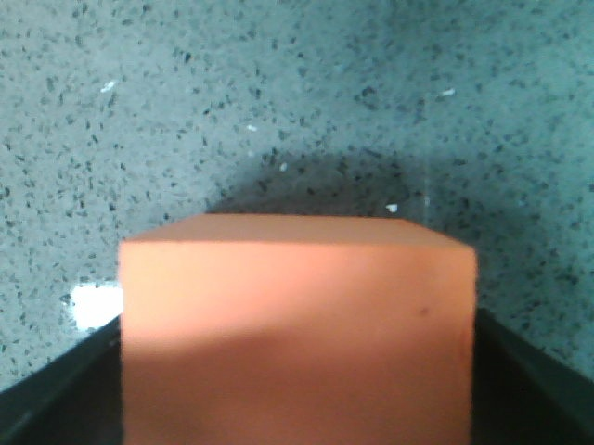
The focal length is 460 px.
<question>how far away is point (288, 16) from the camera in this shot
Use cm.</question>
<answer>Approx. 13.3 cm.</answer>
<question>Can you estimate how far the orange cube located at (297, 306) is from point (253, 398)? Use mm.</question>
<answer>Approx. 18 mm.</answer>
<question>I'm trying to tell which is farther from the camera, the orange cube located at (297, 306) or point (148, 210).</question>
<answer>Point (148, 210).</answer>
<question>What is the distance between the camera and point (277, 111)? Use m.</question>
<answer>Approx. 0.135 m.</answer>
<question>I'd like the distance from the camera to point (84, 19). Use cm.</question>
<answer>Approx. 13.5 cm.</answer>
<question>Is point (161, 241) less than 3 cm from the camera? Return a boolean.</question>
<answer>False</answer>
